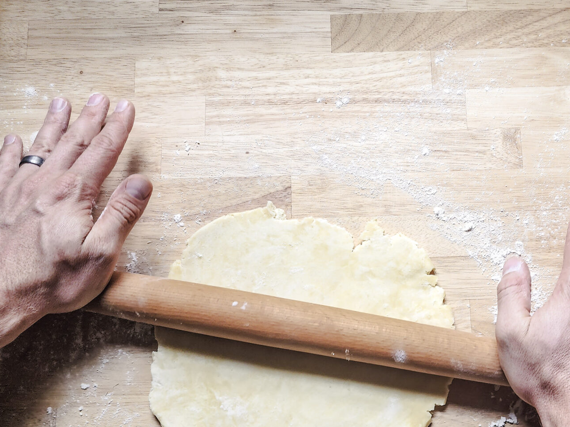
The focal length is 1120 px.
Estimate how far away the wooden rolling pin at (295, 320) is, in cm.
86.2
